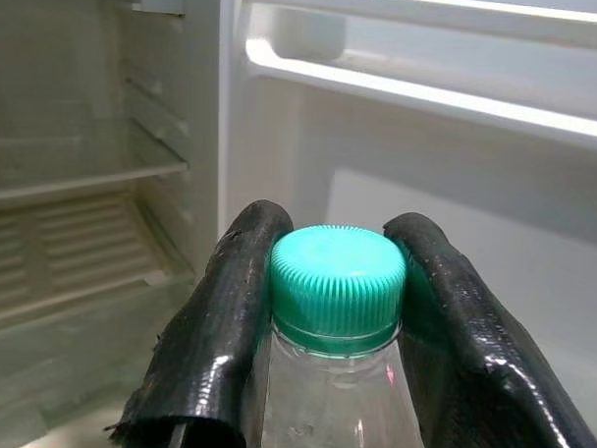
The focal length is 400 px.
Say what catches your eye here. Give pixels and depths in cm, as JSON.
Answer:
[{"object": "teal cap", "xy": [336, 272], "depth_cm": 7.3}]

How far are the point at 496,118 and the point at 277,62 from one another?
142mm

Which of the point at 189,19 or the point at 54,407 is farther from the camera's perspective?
the point at 54,407

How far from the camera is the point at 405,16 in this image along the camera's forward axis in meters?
0.205

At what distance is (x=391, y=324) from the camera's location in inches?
3.05

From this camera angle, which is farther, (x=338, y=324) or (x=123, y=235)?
(x=123, y=235)

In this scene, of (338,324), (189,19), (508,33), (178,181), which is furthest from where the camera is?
(178,181)

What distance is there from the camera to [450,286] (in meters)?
0.067

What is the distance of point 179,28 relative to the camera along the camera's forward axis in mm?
425

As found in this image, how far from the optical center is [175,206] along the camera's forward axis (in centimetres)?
58.9

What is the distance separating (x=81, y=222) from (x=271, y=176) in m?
0.444

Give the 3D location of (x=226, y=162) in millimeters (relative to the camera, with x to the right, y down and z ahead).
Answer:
(-55, -47, 299)

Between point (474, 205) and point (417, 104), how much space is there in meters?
0.106

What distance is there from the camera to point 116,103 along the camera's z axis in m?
0.661

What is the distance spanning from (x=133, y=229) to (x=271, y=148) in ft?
1.333

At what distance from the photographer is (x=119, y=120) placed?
2.206 ft

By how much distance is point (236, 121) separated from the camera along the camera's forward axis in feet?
0.939

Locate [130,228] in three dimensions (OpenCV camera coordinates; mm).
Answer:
(-274, 7, 640)
